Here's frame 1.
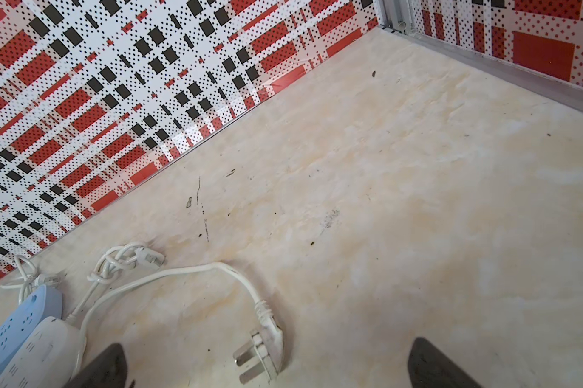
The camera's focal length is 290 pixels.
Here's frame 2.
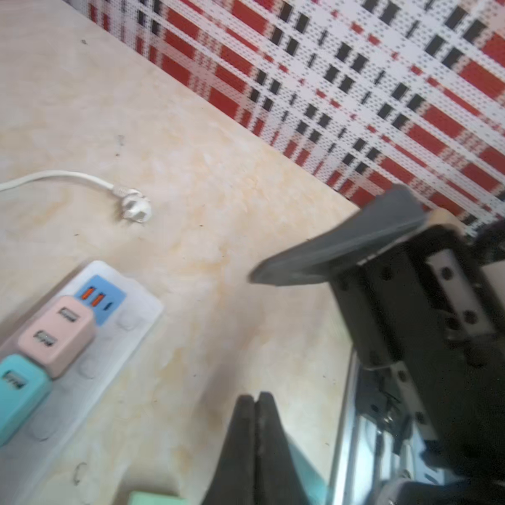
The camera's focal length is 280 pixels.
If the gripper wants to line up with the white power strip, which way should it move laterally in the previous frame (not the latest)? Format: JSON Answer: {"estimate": "left"}
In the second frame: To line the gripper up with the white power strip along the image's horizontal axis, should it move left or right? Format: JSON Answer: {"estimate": "left"}
